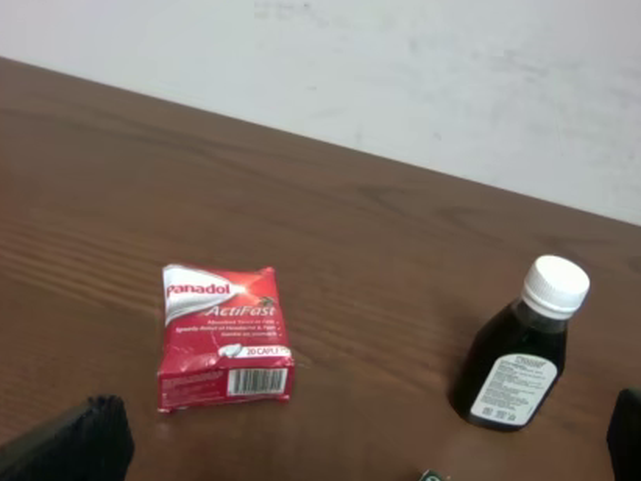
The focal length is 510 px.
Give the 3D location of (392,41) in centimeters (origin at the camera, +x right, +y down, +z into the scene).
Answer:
(7.8, -21.5, 54.2)

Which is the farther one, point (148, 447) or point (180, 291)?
point (180, 291)

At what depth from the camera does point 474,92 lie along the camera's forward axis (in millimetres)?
548

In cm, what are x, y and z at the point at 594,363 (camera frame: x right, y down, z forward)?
(20.8, 9.3, 36.7)

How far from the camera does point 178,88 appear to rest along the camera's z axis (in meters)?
0.63

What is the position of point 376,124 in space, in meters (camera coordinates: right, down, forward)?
(0.067, -0.137, 0.594)

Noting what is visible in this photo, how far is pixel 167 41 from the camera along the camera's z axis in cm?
60.1

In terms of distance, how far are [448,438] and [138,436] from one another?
17.0 centimetres

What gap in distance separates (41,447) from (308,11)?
1.799 feet

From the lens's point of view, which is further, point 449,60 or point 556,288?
point 449,60

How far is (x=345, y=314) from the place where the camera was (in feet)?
1.20

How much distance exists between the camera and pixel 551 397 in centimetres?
33.2

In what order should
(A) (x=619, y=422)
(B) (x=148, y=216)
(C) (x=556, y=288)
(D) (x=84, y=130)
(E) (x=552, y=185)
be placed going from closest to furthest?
1. (A) (x=619, y=422)
2. (C) (x=556, y=288)
3. (B) (x=148, y=216)
4. (D) (x=84, y=130)
5. (E) (x=552, y=185)

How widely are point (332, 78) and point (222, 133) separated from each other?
14.1 cm

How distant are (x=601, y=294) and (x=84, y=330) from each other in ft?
1.38

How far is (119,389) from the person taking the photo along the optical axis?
11.22 inches

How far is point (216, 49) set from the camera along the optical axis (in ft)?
1.95

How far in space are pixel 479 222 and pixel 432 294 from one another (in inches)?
5.84

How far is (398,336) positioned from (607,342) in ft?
0.58

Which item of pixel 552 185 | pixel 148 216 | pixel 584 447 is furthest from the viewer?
pixel 552 185

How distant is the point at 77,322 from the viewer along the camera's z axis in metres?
0.32

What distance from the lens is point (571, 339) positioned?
38.5 cm

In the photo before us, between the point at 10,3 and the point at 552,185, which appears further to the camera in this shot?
the point at 10,3
